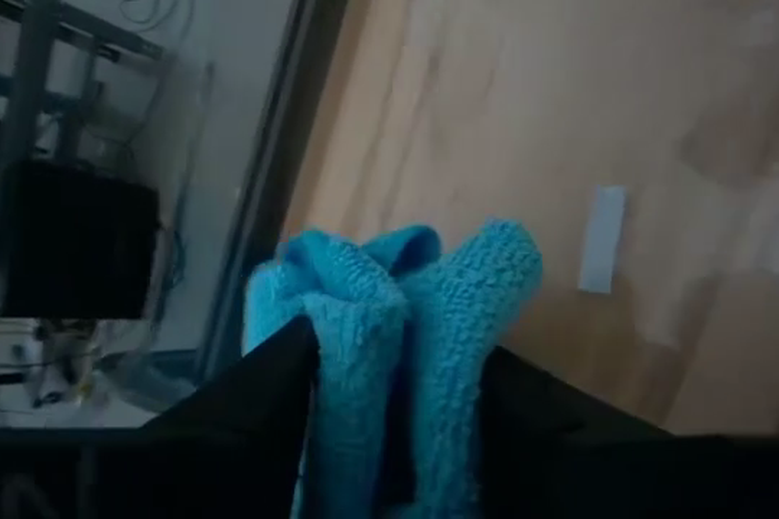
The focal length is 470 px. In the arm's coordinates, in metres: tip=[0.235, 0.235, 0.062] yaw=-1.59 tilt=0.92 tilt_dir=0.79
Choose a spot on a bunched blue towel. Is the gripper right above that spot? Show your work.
Bunched blue towel: pixel (400, 346)
Going straight down, the gripper lands at: (511, 353)
Error right in the image: about 0.019 m, ignoring height (the point only appears left of the landing spot because of the viewpoint)
Error up in the image: about -0.002 m
Image right, in the arm's axes = (cos(yaw), sin(yaw)) = (cos(-1.59), sin(-1.59)) = (-0.019, -1.000)
Image up, in the arm's axes = (-sin(yaw), cos(yaw)) = (1.000, -0.019)
Move = error right * image right + error up * image up = 0.019 * (-0.019, -1.000) + (-0.002) * (1.000, -0.019) = (-0.002, -0.019) m
New position = tip + move = (0.235, 0.235) + (-0.002, -0.019) = (0.233, 0.216) m
Distance to move = sqrt((-0.002)^2 + (-0.019)^2) = 0.019 m
Lined up (within 0.02 m)? 0.019 < 0.02, so yes
